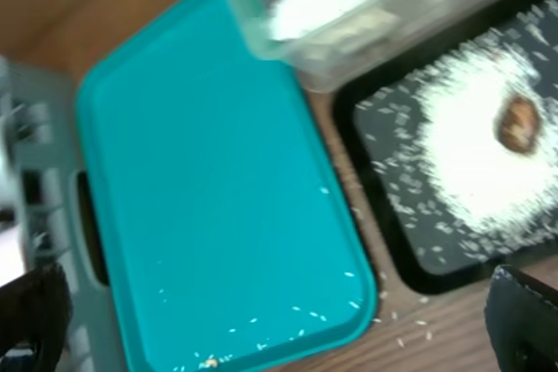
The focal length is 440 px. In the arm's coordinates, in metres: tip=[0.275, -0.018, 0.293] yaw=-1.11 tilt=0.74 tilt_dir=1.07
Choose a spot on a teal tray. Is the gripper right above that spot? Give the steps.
Teal tray: at (242, 282)
Going straight down, the gripper lands at: (444, 222)
Offset right in the picture: about -0.195 m
Offset up in the picture: about -0.066 m
Picture right, in the arm's axes = (cos(yaw), sin(yaw)) = (cos(-1.11), sin(-1.11)) = (0.445, -0.896)
Picture up, in the arm's axes = (-sin(yaw), cos(yaw)) = (0.896, 0.445)
Move = offset right * picture right + offset up * picture up = -0.195 * (0.445, -0.896) + (-0.066) * (0.896, 0.445) = (-0.146, 0.145) m
Goal = tip + move = (0.275, -0.018) + (-0.146, 0.145) = (0.129, 0.127) m
Distance to move = sqrt((-0.146)^2 + 0.145^2) = 0.206 m
Lined up (within 0.02 m)? 0.206 >= 0.02, so no
